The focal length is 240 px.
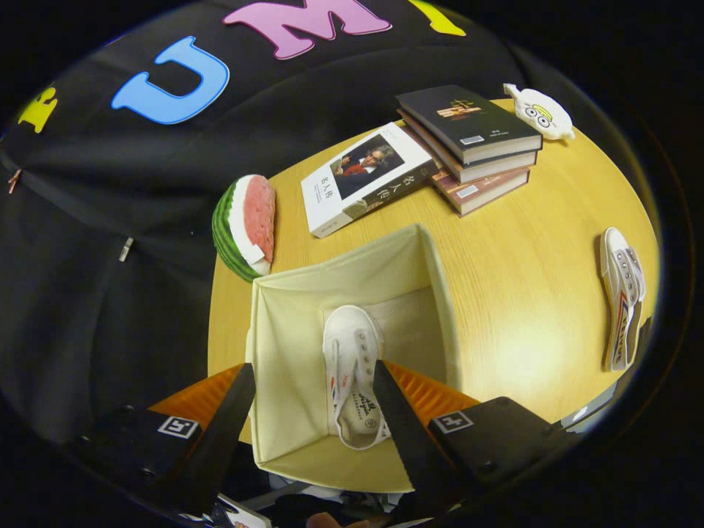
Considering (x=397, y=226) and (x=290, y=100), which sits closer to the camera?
(x=397, y=226)

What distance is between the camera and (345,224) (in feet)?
1.456

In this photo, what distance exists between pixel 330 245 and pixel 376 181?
0.163 meters

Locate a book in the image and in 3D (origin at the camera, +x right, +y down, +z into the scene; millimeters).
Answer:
[363,177], at (25, -177, 408)

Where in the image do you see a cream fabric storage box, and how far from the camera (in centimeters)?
(286, 308), 30.5 centimeters

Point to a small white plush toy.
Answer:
(541, 111)

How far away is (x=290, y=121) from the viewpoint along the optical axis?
56.5 centimetres

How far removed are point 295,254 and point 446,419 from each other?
1.527ft

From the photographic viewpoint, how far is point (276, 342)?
26.8cm

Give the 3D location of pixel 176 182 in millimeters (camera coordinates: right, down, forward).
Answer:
(-573, -327, 607)

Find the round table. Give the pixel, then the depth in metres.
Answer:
(521, 270), 0.294 metres

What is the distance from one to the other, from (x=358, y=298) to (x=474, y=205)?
25.7cm

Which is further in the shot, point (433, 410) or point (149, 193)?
point (149, 193)

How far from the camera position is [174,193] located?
641 millimetres

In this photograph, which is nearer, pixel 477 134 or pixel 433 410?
pixel 433 410

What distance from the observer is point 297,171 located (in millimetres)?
609

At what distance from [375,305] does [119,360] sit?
970 mm

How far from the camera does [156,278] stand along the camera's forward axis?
764 mm

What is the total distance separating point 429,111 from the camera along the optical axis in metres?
0.330

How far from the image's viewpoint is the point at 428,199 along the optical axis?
1.337 feet

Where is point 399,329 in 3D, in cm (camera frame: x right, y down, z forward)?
(7.0, 10.6, 32.9)

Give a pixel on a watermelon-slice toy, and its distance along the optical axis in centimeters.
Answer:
[244, 227], 44.1 centimeters
